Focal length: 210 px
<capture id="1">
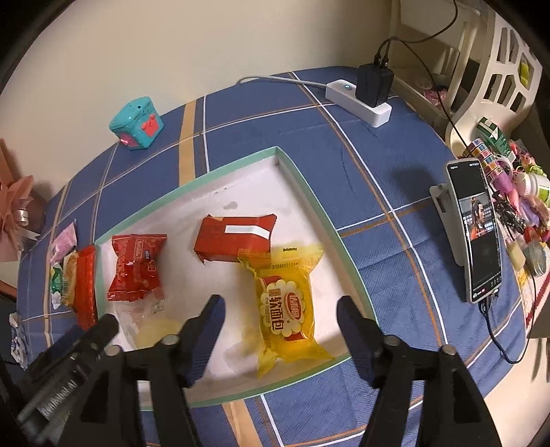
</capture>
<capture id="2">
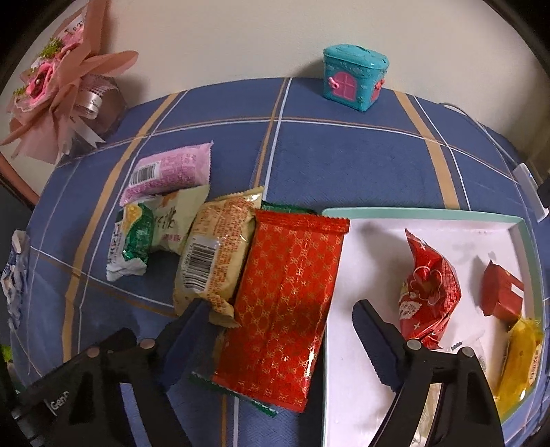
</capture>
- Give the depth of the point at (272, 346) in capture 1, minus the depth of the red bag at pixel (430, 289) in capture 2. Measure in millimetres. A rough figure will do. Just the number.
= 34
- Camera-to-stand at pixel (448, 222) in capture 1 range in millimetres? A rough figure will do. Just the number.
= 203
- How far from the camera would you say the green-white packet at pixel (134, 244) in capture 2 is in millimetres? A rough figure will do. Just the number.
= 143
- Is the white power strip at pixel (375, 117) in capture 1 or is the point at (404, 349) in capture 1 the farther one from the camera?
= white power strip at pixel (375, 117) in capture 1
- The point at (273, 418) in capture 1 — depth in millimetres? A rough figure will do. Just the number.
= 156
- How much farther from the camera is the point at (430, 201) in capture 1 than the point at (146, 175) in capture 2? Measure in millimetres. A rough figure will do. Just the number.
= 47
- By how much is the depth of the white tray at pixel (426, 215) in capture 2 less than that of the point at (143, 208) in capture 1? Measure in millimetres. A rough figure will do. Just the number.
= 80
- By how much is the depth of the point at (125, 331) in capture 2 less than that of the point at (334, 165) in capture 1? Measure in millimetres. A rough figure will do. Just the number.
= 123
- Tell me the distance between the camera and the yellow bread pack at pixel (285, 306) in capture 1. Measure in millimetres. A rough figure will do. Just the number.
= 149
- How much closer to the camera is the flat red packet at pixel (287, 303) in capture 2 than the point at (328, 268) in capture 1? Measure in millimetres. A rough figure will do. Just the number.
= 88
